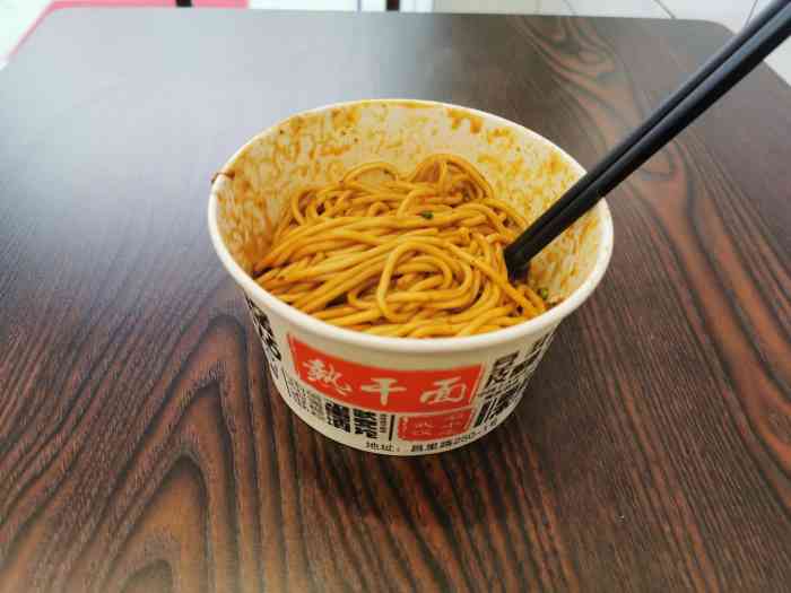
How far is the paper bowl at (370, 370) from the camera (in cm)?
26.1
